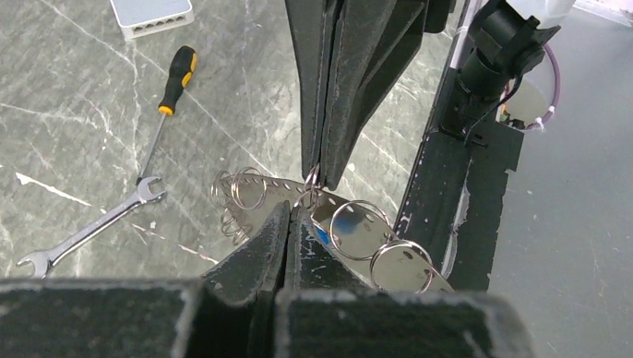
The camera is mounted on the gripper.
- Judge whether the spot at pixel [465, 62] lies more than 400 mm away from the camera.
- yes
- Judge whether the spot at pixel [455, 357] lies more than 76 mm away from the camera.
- no
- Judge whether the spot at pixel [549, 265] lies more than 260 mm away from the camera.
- yes
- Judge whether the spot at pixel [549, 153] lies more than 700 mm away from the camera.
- no
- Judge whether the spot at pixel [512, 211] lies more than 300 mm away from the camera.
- yes
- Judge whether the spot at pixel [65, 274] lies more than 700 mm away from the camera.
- no
